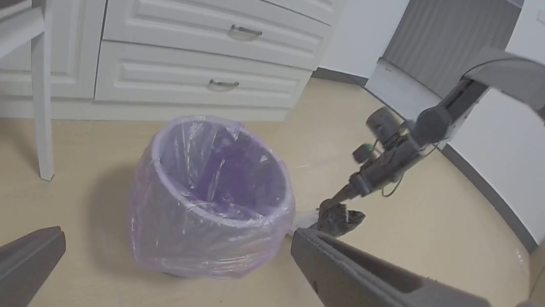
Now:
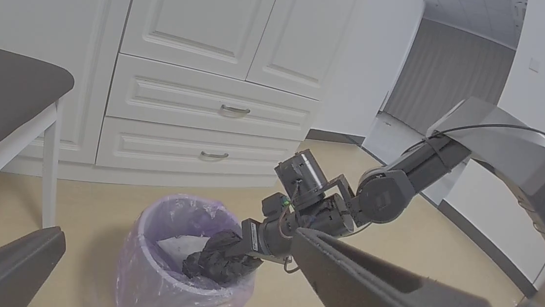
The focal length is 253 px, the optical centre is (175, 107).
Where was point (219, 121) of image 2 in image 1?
[229, 44]
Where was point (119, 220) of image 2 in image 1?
[125, 158]
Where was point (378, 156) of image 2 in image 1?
[382, 98]
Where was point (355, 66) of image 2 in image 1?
[361, 3]
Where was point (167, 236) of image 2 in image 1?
[186, 162]
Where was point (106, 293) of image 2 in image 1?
[117, 238]
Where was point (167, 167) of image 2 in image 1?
[174, 99]
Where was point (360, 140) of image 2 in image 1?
[363, 82]
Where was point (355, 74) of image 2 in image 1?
[361, 11]
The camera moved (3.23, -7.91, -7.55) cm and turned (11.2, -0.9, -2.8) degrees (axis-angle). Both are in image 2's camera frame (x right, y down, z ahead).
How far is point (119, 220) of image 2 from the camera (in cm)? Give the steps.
Match in image 1: (125, 158)
Lens distortion: too large to triangulate
Estimated depth: about 69.9 cm
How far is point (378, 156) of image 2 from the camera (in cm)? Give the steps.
Match in image 1: (382, 98)
Lens distortion: too large to triangulate
Estimated depth: about 205.3 cm
